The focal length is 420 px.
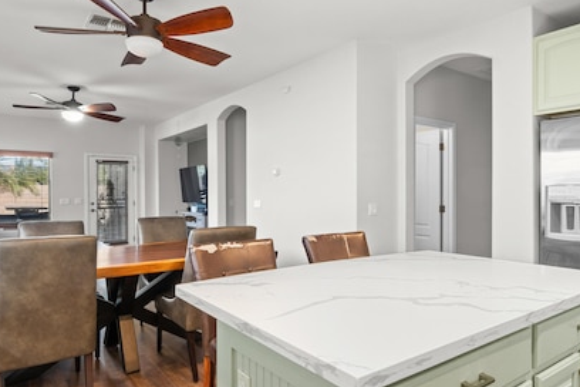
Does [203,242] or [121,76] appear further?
[121,76]

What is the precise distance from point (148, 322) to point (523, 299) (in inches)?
94.6

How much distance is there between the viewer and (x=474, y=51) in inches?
136

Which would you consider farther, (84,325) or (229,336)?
(84,325)

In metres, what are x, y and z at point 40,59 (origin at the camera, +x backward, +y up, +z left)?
(-4.09, 1.32, 2.46)

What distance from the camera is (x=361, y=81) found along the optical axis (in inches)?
148

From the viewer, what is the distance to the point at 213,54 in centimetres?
312

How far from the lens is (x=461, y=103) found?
492cm

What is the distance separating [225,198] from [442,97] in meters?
3.13

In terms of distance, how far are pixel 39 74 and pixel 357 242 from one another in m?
4.17

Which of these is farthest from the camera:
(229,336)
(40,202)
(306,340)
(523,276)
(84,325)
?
(40,202)

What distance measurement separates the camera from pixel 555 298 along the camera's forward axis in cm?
138

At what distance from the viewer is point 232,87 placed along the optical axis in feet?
17.5

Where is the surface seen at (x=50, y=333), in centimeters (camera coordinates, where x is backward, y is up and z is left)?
(-208, -70, 120)

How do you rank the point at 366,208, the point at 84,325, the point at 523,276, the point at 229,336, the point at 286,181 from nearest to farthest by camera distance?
the point at 229,336
the point at 523,276
the point at 84,325
the point at 366,208
the point at 286,181

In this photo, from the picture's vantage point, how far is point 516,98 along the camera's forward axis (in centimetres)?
320

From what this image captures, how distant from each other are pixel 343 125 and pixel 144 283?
2238mm

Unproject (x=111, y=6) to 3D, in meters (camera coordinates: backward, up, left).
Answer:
(-2.24, 1.00, 0.96)

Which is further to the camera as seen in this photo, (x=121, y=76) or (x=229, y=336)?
(x=121, y=76)

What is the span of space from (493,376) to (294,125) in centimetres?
357

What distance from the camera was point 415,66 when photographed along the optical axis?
3.81 meters

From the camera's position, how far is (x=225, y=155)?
19.8ft

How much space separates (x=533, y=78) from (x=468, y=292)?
2298mm
